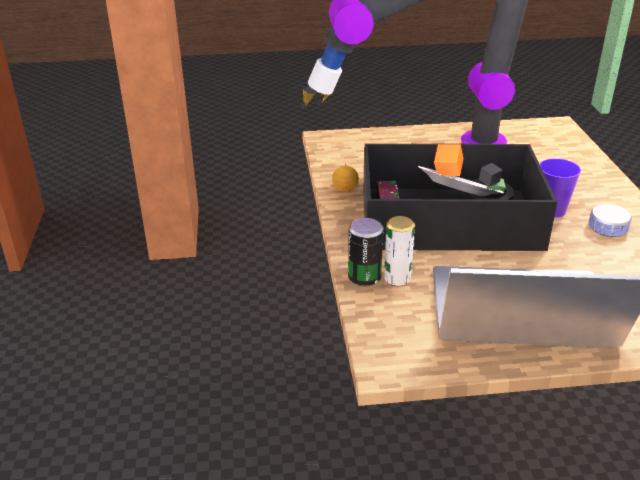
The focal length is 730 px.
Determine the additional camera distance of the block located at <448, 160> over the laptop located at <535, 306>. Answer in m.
Roughly 0.40 m.
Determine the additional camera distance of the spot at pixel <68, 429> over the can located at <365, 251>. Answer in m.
Roughly 0.76 m.
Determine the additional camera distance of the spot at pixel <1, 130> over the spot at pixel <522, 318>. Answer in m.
Roughly 1.46 m.
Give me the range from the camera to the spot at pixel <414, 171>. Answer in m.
1.73 m from the camera.
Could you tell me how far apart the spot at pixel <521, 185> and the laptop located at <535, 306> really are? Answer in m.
My estimate is 0.59 m.
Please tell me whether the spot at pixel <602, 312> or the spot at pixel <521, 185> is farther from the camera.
The farther one is the spot at pixel <521, 185>.
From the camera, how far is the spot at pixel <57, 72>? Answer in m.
4.54 m, roughly.
